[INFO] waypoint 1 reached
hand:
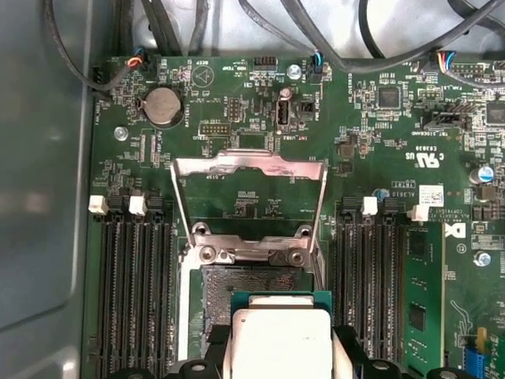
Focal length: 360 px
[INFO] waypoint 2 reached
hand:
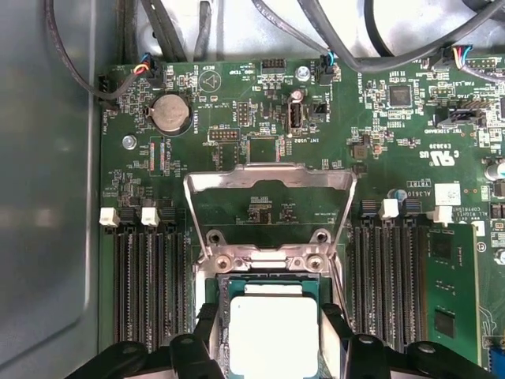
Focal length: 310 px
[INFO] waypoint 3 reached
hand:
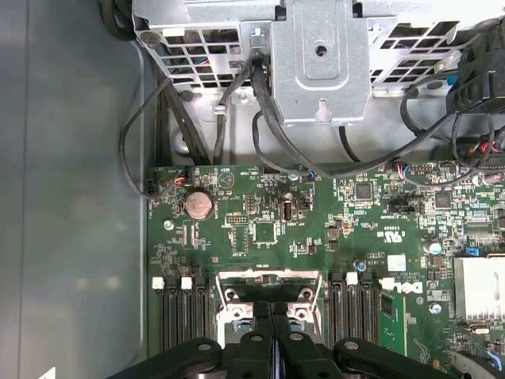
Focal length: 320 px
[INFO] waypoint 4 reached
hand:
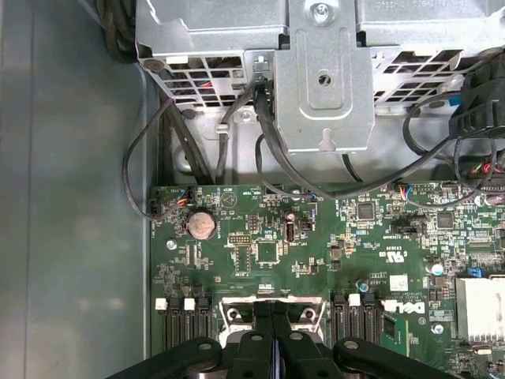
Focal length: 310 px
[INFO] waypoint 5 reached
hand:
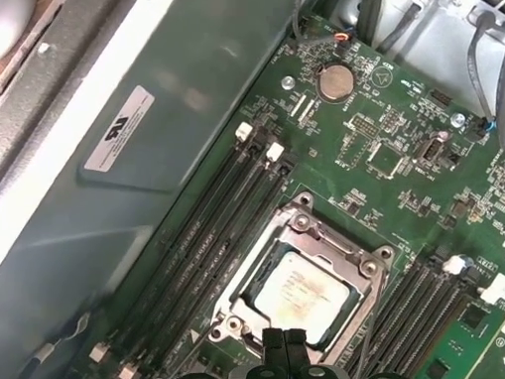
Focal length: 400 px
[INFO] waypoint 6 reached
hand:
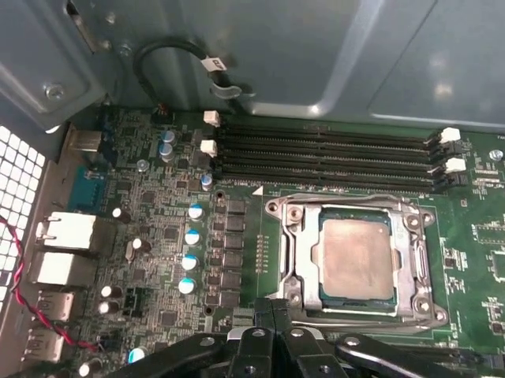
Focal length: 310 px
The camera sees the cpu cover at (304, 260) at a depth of seventeen centimetres.
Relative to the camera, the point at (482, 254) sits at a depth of eighteen centimetres.
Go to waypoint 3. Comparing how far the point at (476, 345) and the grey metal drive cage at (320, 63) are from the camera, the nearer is the grey metal drive cage at (320, 63).
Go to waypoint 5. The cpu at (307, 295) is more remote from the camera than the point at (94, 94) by thirteen centimetres.
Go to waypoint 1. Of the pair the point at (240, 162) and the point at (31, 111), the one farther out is the point at (240, 162).
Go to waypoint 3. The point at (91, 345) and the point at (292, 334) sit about eleven centimetres from each other.
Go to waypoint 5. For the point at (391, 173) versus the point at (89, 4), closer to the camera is the point at (89, 4).
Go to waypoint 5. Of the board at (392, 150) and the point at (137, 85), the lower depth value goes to the point at (137, 85).
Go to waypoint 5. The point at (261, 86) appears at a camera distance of twenty-three centimetres.
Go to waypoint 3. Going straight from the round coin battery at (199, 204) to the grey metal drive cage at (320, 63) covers thirteen centimetres.
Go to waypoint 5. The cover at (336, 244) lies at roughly twenty-two centimetres from the camera.
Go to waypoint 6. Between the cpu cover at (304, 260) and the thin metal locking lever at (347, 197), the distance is five centimetres.
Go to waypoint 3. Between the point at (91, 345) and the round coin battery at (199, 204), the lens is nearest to the point at (91, 345).
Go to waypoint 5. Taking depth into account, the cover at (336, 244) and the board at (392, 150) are six centimetres apart.
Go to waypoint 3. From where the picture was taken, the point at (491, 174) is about twenty-three centimetres away.
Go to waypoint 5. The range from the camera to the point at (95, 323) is twenty-three centimetres.
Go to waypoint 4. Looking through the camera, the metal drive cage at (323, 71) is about sixteen centimetres away.
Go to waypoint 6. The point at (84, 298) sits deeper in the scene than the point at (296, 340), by six centimetres.
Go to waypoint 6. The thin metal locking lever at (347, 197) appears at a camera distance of nineteen centimetres.
